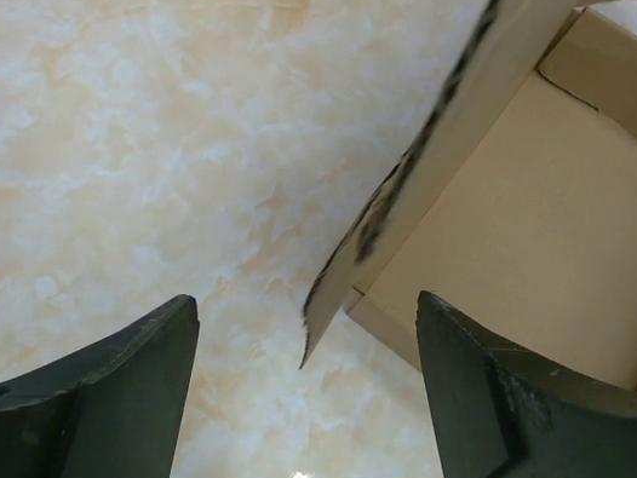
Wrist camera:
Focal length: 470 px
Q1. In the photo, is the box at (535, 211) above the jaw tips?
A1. Yes.

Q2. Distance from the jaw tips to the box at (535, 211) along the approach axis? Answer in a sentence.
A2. Along the gripper's pointing direction, the box at (535, 211) lies ahead of the fingertips by 6.4 inches.

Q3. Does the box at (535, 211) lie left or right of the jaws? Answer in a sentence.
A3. Measured against the claw, the box at (535, 211) lies right.

